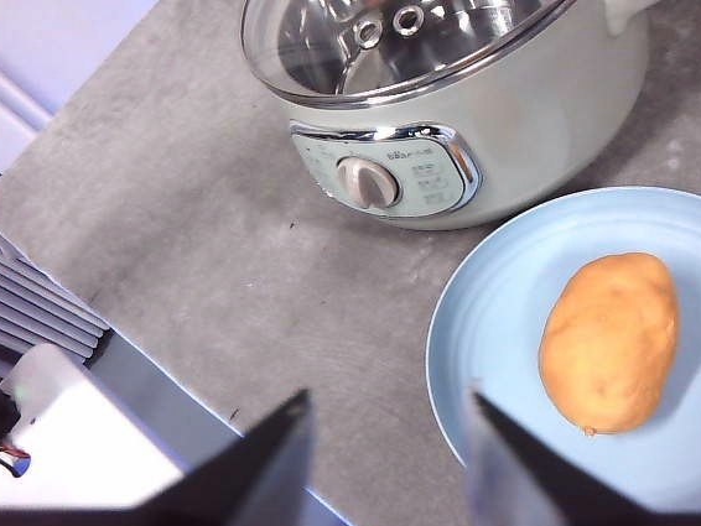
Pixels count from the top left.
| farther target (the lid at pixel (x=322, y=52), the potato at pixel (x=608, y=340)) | The lid. |
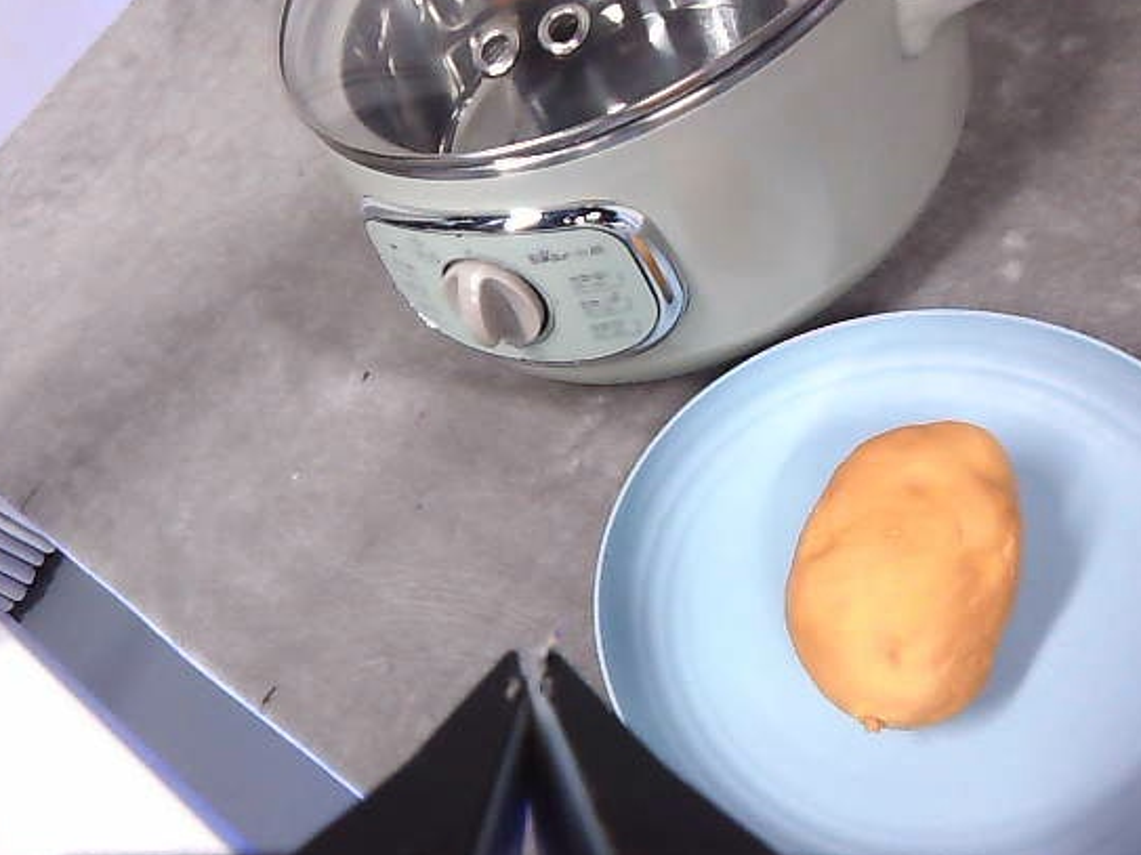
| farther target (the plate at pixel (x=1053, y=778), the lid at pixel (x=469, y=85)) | The lid. |
